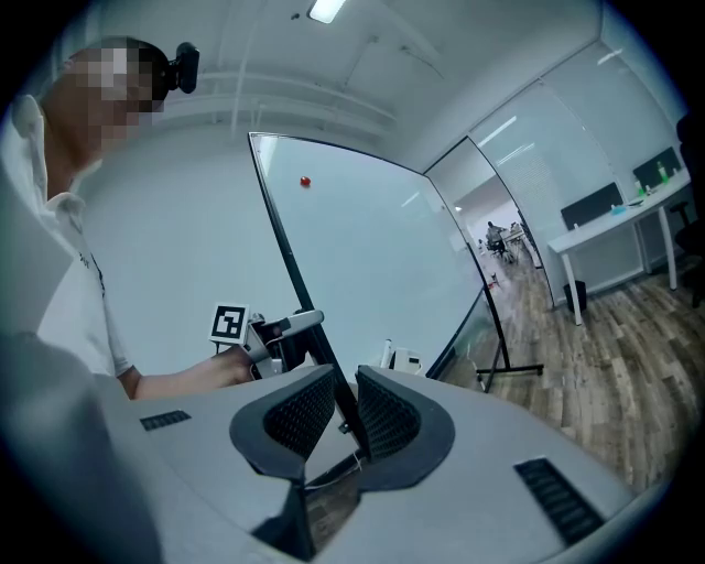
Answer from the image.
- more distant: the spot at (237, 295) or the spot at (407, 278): spot at (237, 295)
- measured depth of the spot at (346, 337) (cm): 36.3
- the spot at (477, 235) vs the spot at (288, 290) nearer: spot at (288, 290)
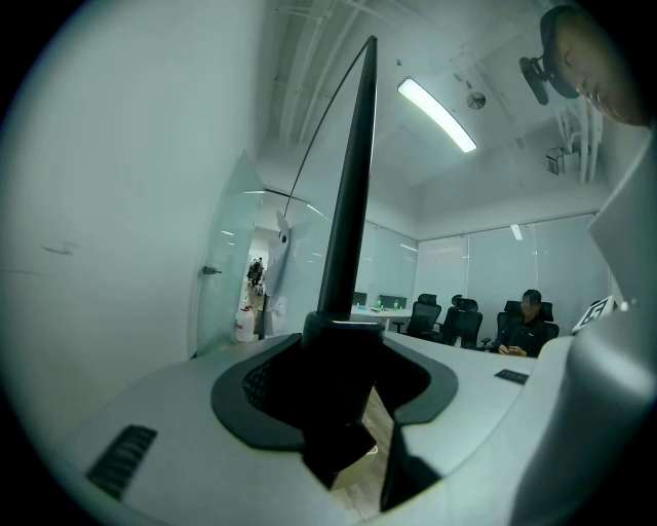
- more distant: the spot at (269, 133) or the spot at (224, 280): spot at (269, 133)
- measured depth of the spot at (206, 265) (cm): 128.1
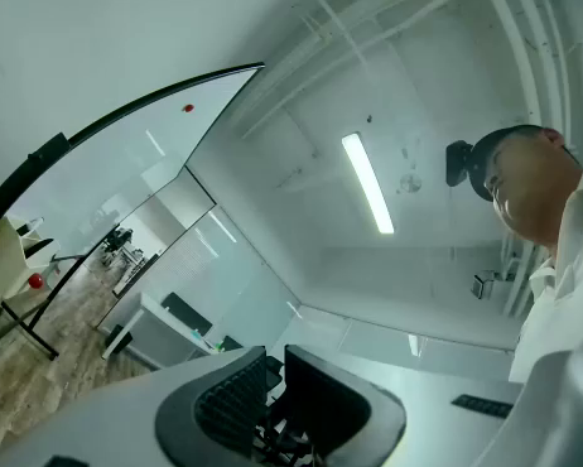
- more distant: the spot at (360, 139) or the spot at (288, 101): spot at (288, 101)
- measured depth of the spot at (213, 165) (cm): 265.5
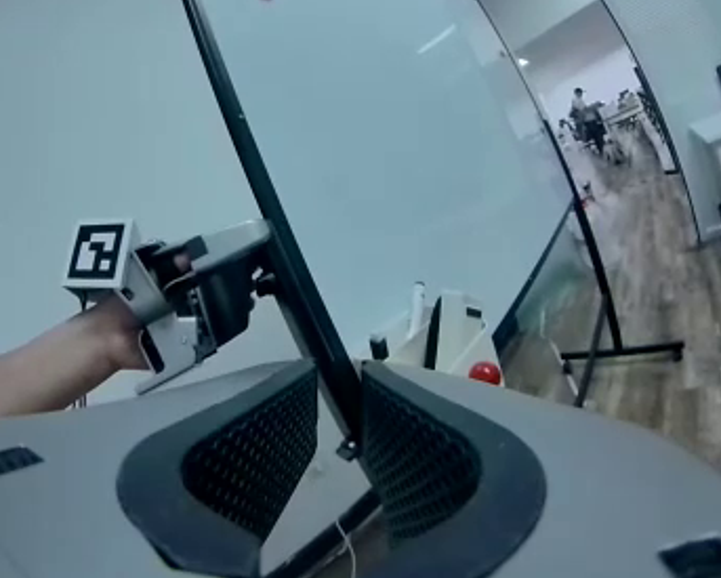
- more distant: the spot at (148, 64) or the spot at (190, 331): spot at (148, 64)
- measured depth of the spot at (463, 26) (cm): 72.9
